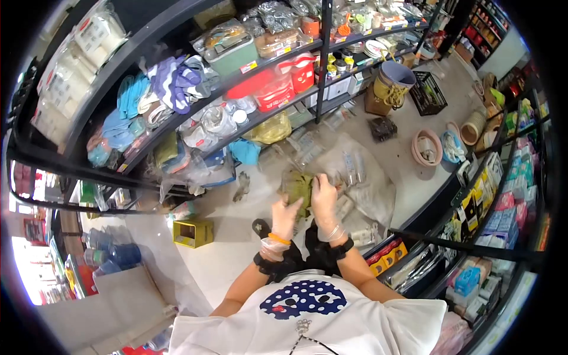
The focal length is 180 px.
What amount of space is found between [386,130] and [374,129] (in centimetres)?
12.8

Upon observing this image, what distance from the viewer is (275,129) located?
1237mm

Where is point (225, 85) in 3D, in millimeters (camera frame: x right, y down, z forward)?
(-220, -363, 661)

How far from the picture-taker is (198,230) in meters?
1.232

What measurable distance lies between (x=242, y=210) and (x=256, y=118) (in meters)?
0.796

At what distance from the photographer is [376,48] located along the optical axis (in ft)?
3.136

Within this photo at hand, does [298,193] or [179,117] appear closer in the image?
[298,193]

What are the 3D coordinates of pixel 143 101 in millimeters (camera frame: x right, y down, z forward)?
(-527, -279, 518)

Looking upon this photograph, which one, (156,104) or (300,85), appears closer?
(156,104)

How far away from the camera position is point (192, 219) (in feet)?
4.661

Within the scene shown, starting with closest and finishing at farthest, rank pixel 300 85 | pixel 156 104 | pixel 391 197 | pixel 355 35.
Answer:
1. pixel 156 104
2. pixel 355 35
3. pixel 300 85
4. pixel 391 197

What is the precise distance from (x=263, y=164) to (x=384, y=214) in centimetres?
103.9

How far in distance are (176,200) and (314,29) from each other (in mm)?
1563

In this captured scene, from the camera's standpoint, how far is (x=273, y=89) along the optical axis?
847mm

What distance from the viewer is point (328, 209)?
409 millimetres

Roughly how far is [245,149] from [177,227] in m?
0.823

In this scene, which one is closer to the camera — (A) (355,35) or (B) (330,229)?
(B) (330,229)

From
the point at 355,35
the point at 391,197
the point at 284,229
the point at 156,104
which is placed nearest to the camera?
the point at 284,229

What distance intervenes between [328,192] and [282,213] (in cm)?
12.0

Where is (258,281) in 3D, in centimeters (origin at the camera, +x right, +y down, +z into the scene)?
(-4.8, 25.3, 37.1)

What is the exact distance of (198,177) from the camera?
1.020 m

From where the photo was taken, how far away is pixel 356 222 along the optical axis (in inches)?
52.09

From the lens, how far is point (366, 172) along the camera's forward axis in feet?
4.038
